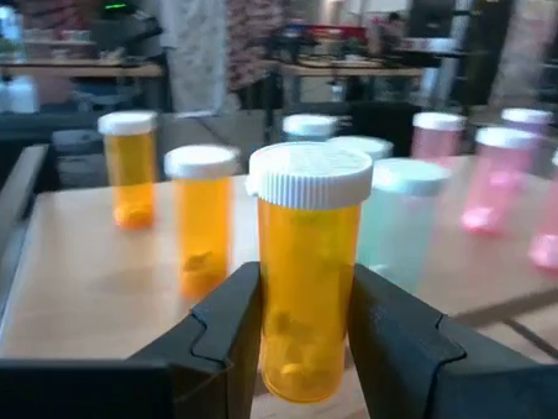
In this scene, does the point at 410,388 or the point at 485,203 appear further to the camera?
the point at 485,203

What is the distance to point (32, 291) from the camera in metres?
0.172

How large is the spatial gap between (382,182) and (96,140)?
8.435 feet

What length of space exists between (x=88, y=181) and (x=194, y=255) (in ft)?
8.601

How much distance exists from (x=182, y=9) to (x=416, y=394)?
176.41 inches

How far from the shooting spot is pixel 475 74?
12.482ft

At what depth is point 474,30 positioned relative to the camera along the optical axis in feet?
11.919

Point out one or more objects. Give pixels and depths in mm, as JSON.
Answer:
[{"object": "orange bottle", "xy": [306, 284], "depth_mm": 91}]

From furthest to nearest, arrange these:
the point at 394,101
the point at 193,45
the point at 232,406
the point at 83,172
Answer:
the point at 193,45 → the point at 394,101 → the point at 83,172 → the point at 232,406

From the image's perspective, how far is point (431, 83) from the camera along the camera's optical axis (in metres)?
3.712

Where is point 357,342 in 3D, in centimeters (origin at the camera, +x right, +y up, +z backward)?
(1.8, -3.1, -9.3)

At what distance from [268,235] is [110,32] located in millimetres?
3114

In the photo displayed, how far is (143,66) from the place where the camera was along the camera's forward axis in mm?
2544

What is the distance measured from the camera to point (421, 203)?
0.149 m

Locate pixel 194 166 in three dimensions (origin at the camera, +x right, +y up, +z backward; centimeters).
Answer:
(-3.1, 1.6, -14.9)

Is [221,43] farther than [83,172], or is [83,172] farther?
[221,43]

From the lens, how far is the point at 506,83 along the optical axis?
173.09 inches

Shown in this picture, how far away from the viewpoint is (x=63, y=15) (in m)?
2.678
